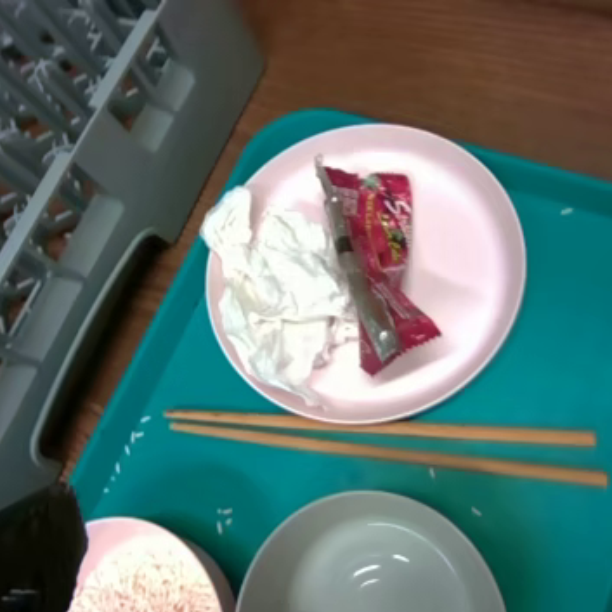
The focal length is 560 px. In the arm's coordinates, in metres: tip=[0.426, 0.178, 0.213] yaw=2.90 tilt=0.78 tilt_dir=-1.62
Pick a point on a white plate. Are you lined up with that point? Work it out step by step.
White plate: at (467, 269)
Where the gripper would land if lowered vertically: (420, 508)
Gap right in the picture ≈ 0.028 m
Gap up in the picture ≈ 0.127 m
Picture right, in the arm's axes = (cos(yaw), sin(yaw)) = (cos(2.90), sin(2.90)) = (-0.971, 0.239)
Picture up, in the arm's axes = (-sin(yaw), cos(yaw)) = (-0.239, -0.971)
Move = gap right × picture right + gap up × picture up = 0.028 × (-0.971, 0.239) + 0.127 × (-0.239, -0.971) = (-0.058, -0.117) m
New position = tip + move = (0.426, 0.178) + (-0.058, -0.117) = (0.368, 0.061) m
Distance to move = √((-0.058)² + (-0.117)²) = 0.131 m
Lined up (within 0.02 m)? 0.131 ≥ 0.02, so no
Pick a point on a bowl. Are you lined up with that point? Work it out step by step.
Bowl: at (366, 560)
Where the gripper would land if lowered vertically: (420, 508)
Gap right in the picture ≈ -0.030 m
Gap up in the picture ≈ -0.026 m
Picture right, in the arm's axes = (cos(yaw), sin(yaw)) = (cos(2.90), sin(2.90)) = (-0.971, 0.239)
Picture up, in the arm's axes = (-sin(yaw), cos(yaw)) = (-0.239, -0.971)
Move = gap right × picture right + gap up × picture up = -0.030 × (-0.971, 0.239) + (-0.026) × (-0.239, -0.971) = (0.035, 0.018) m
New position = tip + move = (0.426, 0.178) + (0.035, 0.018) = (0.461, 0.196) m
Distance to move = √(0.035² + 0.018²) = 0.039 m
Lined up (within 0.02 m)? 0.039 ≥ 0.02, so no
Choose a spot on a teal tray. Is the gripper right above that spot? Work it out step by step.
Teal tray: at (605, 364)
Where the gripper would land if lowered vertically: (420, 508)
Gap right in the picture ≈ 0.098 m
Gap up in the picture ≈ 0.074 m
Picture right, in the arm's axes = (cos(yaw), sin(yaw)) = (cos(2.90), sin(2.90)) = (-0.971, 0.239)
Picture up, in the arm's axes = (-sin(yaw), cos(yaw)) = (-0.239, -0.971)
Move = gap right × picture right + gap up × picture up = 0.098 × (-0.971, 0.239) + 0.074 × (-0.239, -0.971) = (-0.113, -0.048) m
New position = tip + move = (0.426, 0.178) + (-0.113, -0.048) = (0.313, 0.130) m
Distance to move = √((-0.113)² + (-0.048)²) = 0.123 m
Lined up (within 0.02 m)? 0.123 ≥ 0.02, so no
